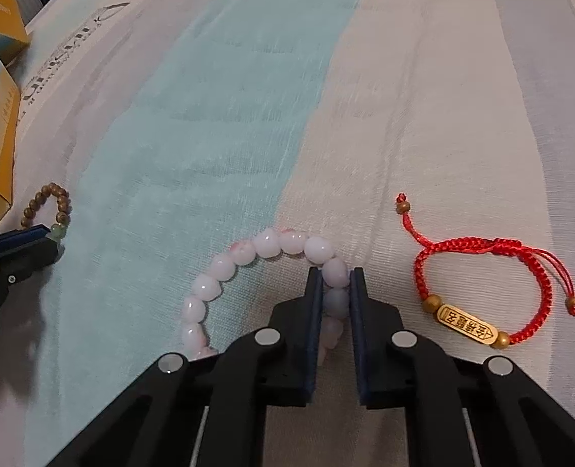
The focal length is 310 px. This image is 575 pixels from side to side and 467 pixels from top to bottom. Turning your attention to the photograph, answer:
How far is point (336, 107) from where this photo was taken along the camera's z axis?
175 mm

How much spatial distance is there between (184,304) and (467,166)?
0.162m

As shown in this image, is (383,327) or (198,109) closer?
(383,327)

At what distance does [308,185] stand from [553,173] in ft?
0.495

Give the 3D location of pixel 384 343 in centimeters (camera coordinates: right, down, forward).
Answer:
(2.6, 3.1, 8.1)

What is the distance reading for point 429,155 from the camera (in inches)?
6.00

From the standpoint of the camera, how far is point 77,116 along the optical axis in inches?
8.49

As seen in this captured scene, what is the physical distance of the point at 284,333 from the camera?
8.8 cm

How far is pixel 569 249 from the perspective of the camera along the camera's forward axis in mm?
116

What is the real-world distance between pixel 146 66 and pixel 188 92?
73 millimetres

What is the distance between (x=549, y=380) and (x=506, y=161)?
0.124m

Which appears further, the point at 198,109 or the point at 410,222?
the point at 198,109

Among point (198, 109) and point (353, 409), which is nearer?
point (353, 409)

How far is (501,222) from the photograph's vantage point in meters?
0.130

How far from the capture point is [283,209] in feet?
0.498

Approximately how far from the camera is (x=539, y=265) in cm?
11.2

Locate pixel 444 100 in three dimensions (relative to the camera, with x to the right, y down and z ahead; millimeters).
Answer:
(99, -84, 167)
